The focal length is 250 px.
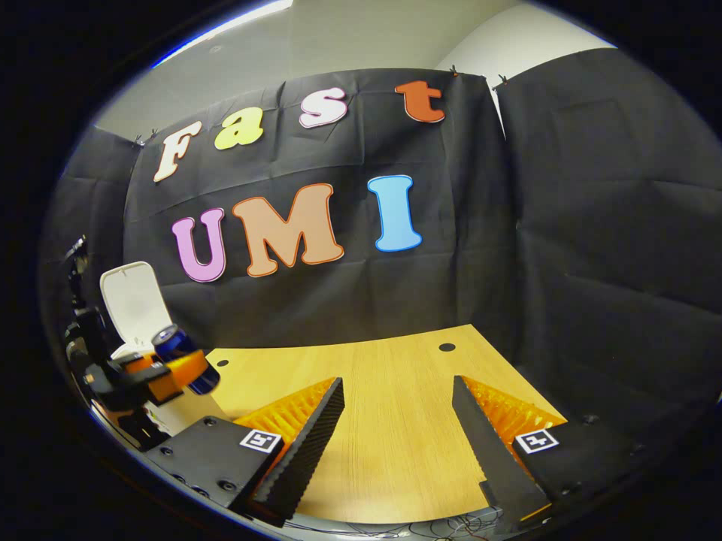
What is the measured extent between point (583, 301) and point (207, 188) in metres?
1.409

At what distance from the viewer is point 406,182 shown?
2.613ft

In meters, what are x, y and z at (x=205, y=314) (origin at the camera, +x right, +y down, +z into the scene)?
(-0.666, 0.187, 0.882)

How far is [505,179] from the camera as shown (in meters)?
0.762

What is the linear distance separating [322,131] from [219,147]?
450mm

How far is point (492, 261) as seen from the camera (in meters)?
0.827

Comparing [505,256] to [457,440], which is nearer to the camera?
[457,440]

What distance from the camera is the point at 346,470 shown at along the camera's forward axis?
12.06 inches

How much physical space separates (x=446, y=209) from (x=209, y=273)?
0.932 meters

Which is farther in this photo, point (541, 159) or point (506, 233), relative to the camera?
point (506, 233)

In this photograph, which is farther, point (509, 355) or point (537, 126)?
point (509, 355)

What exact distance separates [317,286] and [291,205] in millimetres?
337

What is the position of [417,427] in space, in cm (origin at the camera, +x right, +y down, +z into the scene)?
(10.8, 36.9, 40.9)

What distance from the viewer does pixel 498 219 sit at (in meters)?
0.795

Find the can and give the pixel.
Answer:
[183,353]

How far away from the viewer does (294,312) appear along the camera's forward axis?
0.882 m

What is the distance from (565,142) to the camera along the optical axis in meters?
0.459

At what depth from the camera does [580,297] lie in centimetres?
53.6
